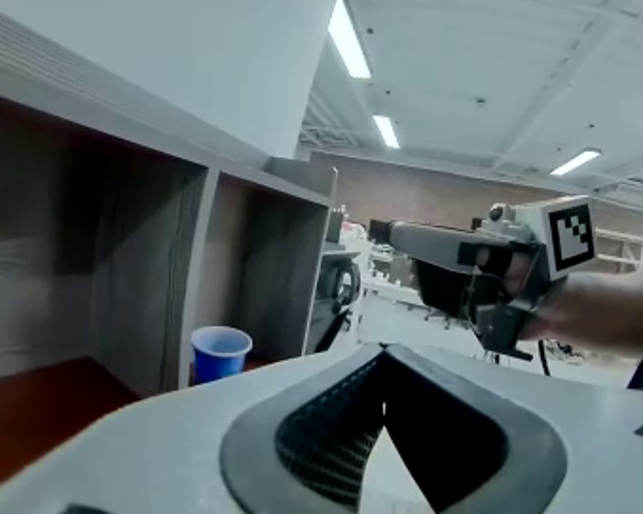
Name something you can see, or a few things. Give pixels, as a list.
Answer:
- cup (220, 353)

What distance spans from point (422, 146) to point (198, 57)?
434.2cm

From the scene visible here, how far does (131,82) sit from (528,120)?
11.996 feet

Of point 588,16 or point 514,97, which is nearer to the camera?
point 588,16

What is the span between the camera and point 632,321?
186 mm

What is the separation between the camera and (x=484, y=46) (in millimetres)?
1724

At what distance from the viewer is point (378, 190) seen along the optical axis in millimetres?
4359

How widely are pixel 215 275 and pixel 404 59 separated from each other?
284.9 cm

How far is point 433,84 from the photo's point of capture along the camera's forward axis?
2.561 m

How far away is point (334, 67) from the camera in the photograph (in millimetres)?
2772

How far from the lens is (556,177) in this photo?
3.452 m

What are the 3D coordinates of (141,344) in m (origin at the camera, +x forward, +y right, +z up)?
(0.230, -0.152, -0.076)

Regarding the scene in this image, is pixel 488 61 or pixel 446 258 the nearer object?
pixel 446 258

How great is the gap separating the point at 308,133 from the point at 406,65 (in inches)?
87.44

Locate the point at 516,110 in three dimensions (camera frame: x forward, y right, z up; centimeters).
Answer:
(251.2, 222.6, 165.1)

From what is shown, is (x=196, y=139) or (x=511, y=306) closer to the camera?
(x=511, y=306)

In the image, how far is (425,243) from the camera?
8.81 inches

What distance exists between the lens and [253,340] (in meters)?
0.495
